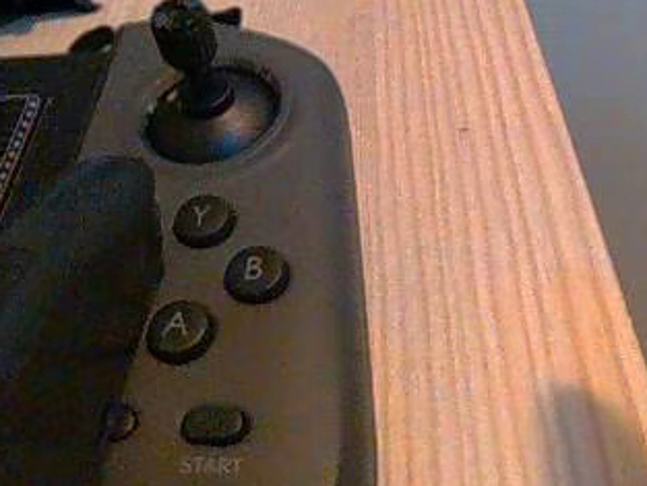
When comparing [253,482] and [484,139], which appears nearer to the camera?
[253,482]

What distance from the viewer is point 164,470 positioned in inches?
3.98

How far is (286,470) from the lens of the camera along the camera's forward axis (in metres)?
0.10

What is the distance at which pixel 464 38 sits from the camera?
0.23 metres

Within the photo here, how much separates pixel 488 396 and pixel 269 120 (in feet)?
0.19

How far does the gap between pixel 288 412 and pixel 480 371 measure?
1.78 inches

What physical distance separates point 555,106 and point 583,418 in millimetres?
91

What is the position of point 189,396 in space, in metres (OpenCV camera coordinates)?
(-0.017, 0.019, 0.108)

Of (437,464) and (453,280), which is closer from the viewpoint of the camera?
(437,464)

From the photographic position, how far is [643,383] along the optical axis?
136mm

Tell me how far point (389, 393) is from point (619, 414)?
3.6 cm

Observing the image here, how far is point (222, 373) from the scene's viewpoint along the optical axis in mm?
110

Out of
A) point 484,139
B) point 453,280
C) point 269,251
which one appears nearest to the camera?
point 269,251

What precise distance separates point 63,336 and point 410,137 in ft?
0.43

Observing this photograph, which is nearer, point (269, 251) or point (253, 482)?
point (253, 482)

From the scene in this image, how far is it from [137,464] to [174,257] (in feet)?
0.11

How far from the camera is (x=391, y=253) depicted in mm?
164

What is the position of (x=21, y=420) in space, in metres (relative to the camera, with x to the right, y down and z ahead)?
(-0.023, 0.014, 0.068)

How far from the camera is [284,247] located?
12.5 centimetres

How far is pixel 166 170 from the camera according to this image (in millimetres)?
137

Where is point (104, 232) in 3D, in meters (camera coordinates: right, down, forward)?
(-0.022, -0.001, 0.088)

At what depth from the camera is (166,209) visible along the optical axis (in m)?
0.13

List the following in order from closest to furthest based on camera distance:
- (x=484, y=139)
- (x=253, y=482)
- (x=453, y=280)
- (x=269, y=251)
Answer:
1. (x=253, y=482)
2. (x=269, y=251)
3. (x=453, y=280)
4. (x=484, y=139)
